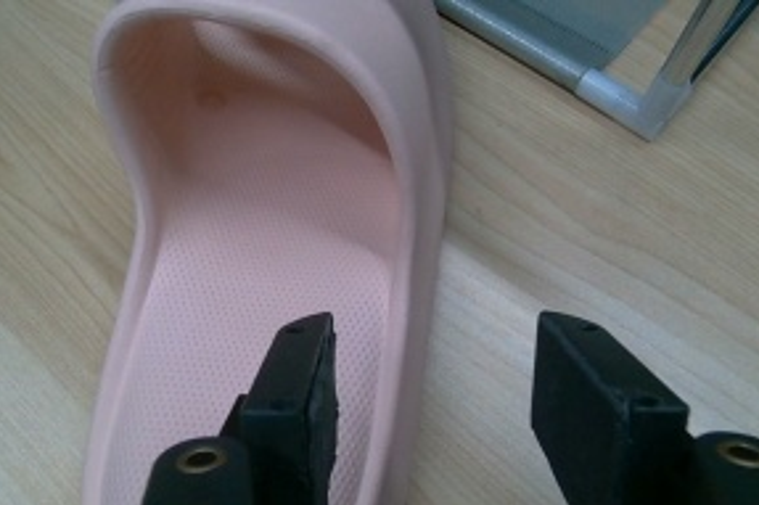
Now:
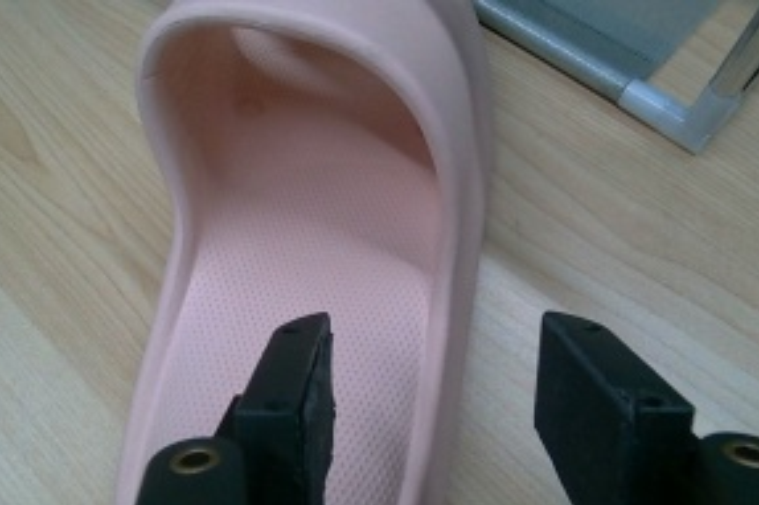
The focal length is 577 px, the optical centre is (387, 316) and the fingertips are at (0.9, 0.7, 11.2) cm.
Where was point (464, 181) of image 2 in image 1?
[421, 169]
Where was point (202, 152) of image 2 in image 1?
[164, 144]
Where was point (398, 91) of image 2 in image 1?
[352, 81]
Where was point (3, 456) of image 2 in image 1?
out of view
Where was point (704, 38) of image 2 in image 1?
[658, 28]
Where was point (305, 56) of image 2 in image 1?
[264, 48]
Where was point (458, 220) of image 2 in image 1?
[416, 208]
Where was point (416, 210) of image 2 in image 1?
[376, 198]
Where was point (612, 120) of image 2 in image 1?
[570, 109]
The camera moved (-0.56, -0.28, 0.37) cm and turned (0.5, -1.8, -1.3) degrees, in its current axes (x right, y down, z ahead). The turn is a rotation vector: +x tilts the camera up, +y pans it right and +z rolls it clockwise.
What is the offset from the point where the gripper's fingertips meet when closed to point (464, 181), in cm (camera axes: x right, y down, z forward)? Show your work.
Same point in image 1: (421, 169)
Lens distortion: small
With the camera's turn undone = (421, 169) rotated by (-0.5, 1.8, 1.3) degrees = (442, 175)
Shift in x = 442 - 464 = -22 px
Pixels from centre = 442 - 387 = 55 px
Depth = (focal length * move right - pixels from centre * move ahead) / shift = (577 * (-0.56) - 55 * 0.37) / (-22) = (-323.12 - 20.35) / (-22) = -343.47 / (-22) = 15.6 cm
Right of the camera = (x - centre x) * depth / focal length = (464 - 387) * 15.6 / 577 = 2.1 cm
Down from the camera = (y - centre y) * depth / focal length = (181 - 316) * 15.6 / 577 = -3.6 cm
Offset = (right, down, depth) - fingertips = (2.1, -3.6, 15.6) - (0.9, 0.7, 11.2) = (1.2, -4.3, 4.4) cm
Between the fingers? no
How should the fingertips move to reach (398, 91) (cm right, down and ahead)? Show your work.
Same point in image 1: (352, 81)
Lens distortion: small
With the camera's turn undone = (352, 81) rotated by (-0.5, 1.8, 1.3) degrees = (376, 87)
Shift in x = 376 - 398 = -22 px
Pixels from centre = 376 - 387 = -11 px
Depth = (focal length * move right - pixels from centre * move ahead) / shift = (577 * (-0.56) - (-11) * 0.37) / (-22) = (-323.12 - (-4.07)) / (-22) = -319.05 / (-22) = 14.5 cm
Right of the camera = (x - centre x) * depth / focal length = (398 - 387) * 14.5 / 577 = 0.3 cm
Down from the camera = (y - centre y) * depth / focal length = (91 - 316) * 14.5 / 577 = -5.7 cm
Offset = (right, down, depth) - fingertips = (0.3, -5.7, 14.5) - (0.9, 0.7, 11.2) = (-0.6, -6.4, 3.3) cm
Between the fingers? no
